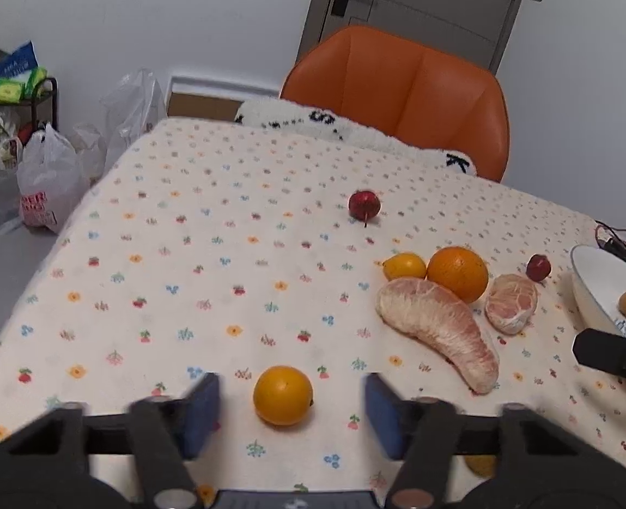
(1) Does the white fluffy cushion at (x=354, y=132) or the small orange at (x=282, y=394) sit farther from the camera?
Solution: The white fluffy cushion
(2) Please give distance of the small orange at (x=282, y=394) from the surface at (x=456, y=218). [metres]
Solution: About 0.310 m
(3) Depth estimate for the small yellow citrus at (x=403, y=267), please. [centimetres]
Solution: About 26.6 cm
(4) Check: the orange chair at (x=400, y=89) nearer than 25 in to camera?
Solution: No
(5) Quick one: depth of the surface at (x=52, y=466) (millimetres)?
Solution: About 56 mm
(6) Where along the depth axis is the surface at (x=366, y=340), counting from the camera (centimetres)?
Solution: About 22.2 cm
